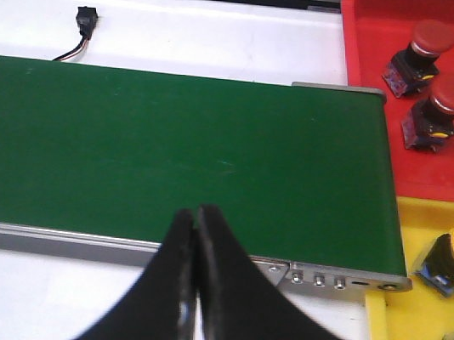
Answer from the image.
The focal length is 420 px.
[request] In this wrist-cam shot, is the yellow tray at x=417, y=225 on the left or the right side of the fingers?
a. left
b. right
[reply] b
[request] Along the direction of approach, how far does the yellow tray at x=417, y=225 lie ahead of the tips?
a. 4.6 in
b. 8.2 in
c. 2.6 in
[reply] b
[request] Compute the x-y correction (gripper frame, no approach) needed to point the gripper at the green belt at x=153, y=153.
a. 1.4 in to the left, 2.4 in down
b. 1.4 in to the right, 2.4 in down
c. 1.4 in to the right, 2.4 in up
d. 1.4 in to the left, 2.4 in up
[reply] a
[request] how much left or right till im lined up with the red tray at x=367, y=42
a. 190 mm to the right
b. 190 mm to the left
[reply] a
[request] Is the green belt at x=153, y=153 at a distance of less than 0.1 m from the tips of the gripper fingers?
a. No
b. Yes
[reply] a
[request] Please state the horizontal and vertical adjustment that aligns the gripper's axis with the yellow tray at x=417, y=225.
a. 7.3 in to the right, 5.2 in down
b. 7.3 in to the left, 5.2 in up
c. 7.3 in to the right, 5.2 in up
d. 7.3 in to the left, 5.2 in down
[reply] a
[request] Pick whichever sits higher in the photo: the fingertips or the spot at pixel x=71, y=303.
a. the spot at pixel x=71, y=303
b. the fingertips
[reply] b
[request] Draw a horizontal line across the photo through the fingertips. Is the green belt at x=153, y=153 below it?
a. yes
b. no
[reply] b
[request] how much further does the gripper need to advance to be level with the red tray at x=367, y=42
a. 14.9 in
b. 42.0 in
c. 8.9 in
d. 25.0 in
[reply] a
